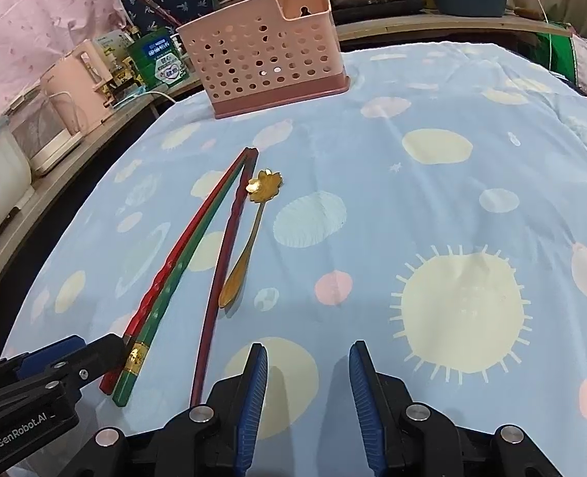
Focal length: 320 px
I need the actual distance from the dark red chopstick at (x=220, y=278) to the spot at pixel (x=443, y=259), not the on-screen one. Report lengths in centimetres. Around 12.4 cm, point to point.
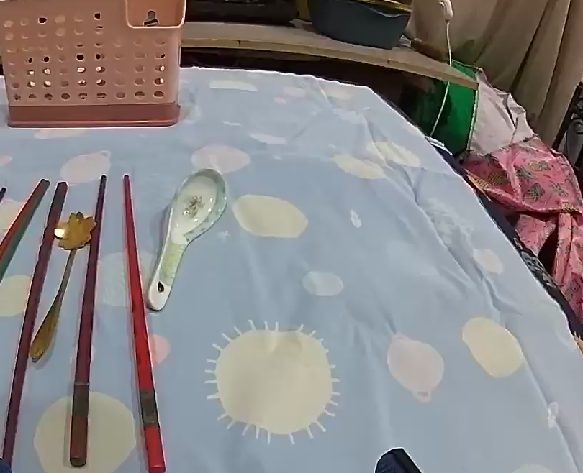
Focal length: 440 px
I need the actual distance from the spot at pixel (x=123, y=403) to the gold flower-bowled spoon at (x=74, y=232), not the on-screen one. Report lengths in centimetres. Around 13.4 cm, point to point.
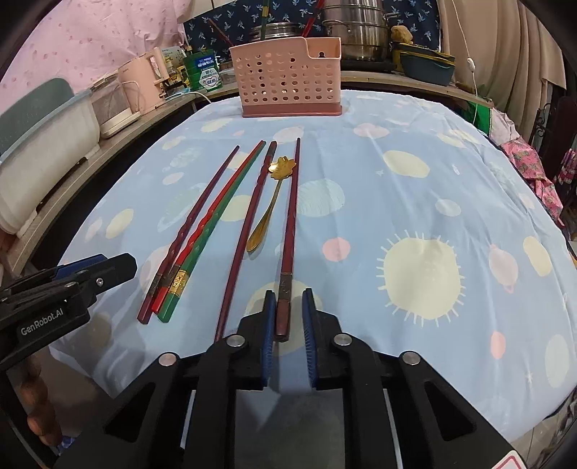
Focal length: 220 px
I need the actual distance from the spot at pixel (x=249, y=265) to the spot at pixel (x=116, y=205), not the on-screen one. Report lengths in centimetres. Around 24.3 cm, point to point.
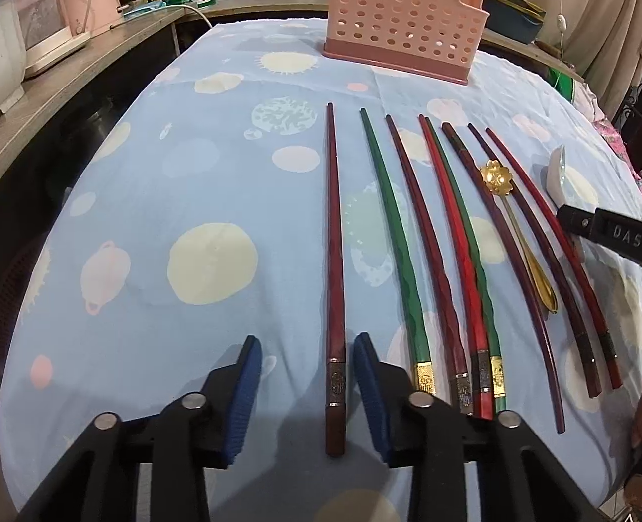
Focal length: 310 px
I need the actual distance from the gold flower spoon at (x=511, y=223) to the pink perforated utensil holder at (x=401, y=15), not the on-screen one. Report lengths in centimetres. Around 25.4 cm, point to point.
